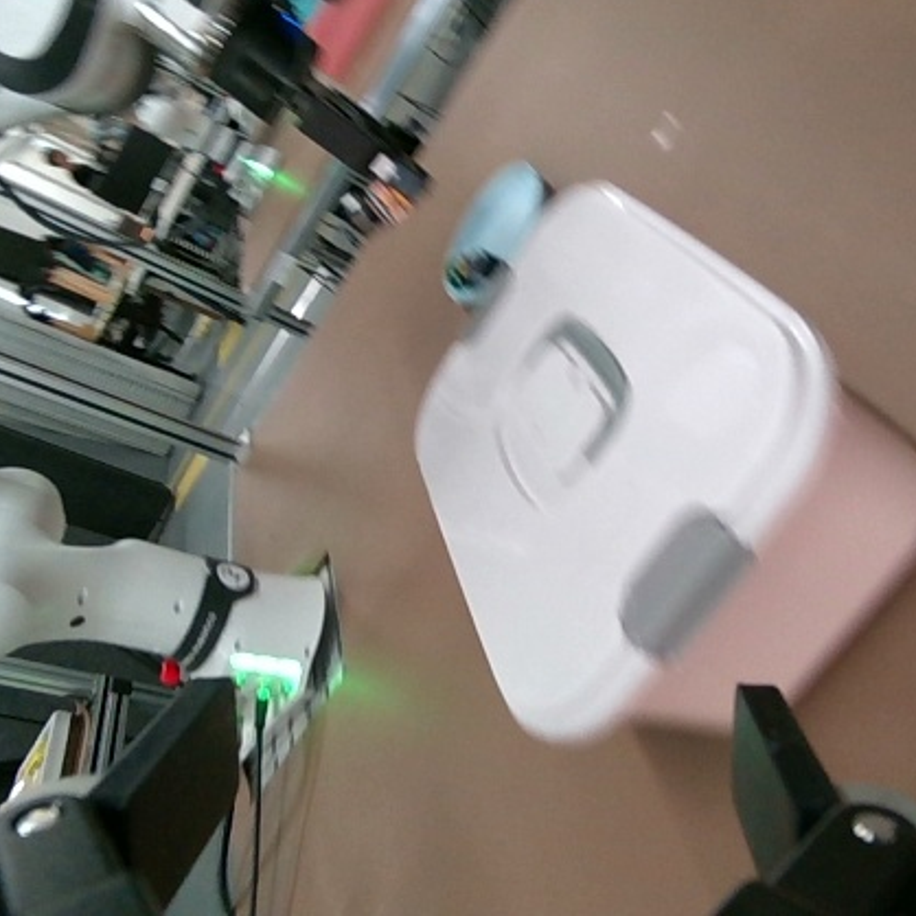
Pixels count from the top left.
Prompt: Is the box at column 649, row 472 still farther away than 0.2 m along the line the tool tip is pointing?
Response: Yes.

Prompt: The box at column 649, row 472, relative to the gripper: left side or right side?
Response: Right.

